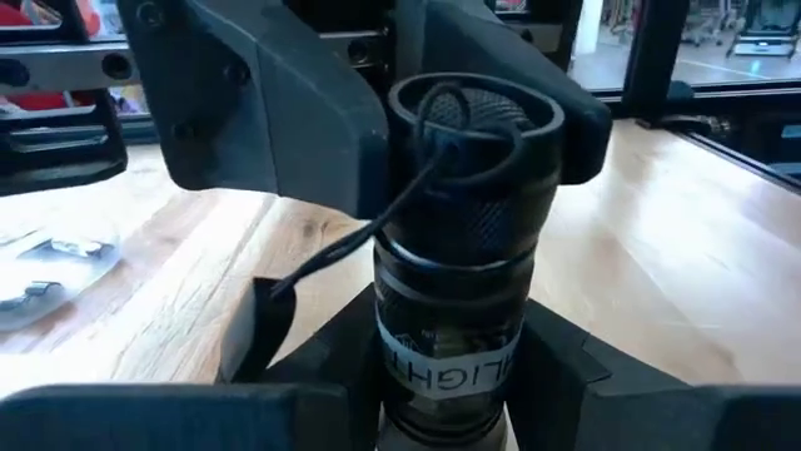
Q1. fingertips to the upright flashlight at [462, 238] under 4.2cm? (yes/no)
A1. No

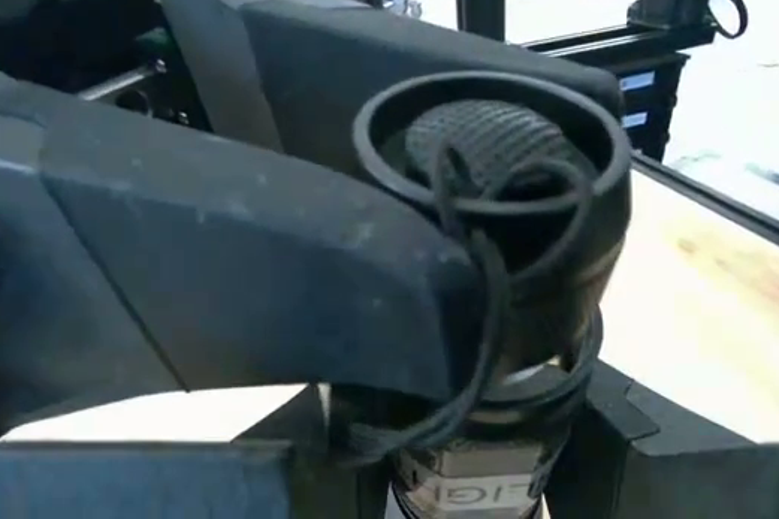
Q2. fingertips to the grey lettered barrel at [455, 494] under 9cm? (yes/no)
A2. Yes

